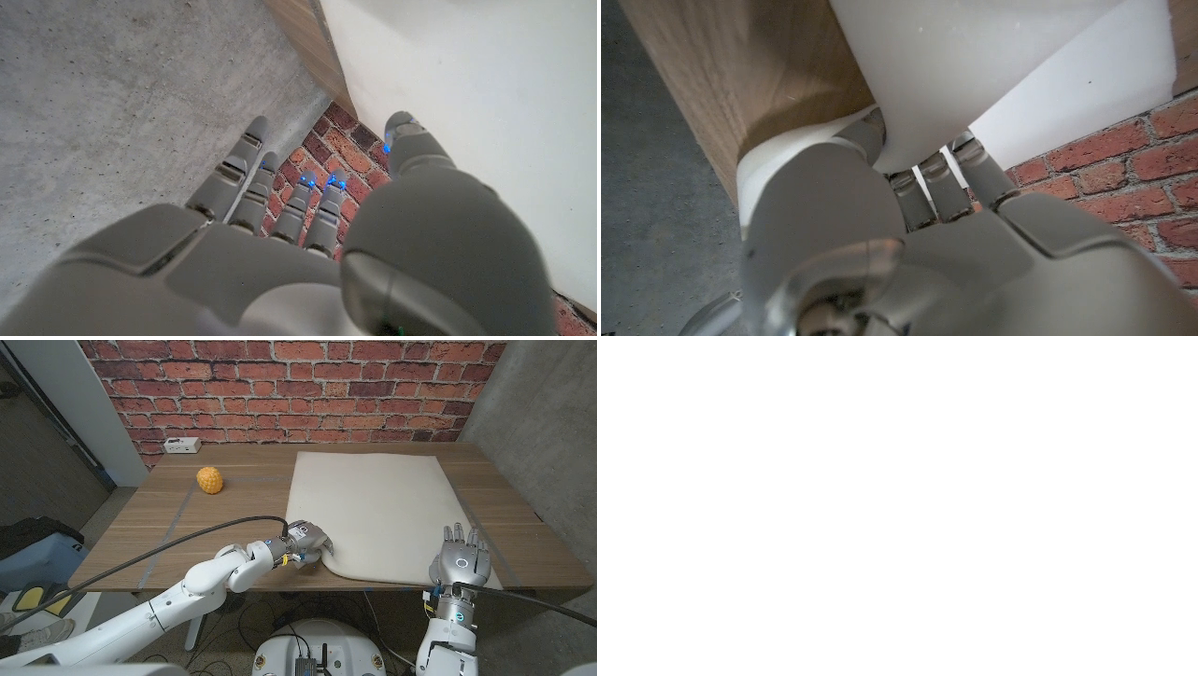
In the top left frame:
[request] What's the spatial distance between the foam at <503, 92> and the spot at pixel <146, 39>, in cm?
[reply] around 52.2 cm
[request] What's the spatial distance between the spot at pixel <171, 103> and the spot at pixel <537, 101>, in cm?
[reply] around 59.6 cm
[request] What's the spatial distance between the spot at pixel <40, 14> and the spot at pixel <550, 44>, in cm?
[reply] around 54.5 cm
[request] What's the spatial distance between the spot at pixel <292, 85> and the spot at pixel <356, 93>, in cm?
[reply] around 34.6 cm
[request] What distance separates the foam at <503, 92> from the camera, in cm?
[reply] around 18.7 cm
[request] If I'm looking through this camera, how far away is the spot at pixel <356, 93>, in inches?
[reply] around 19.5 in
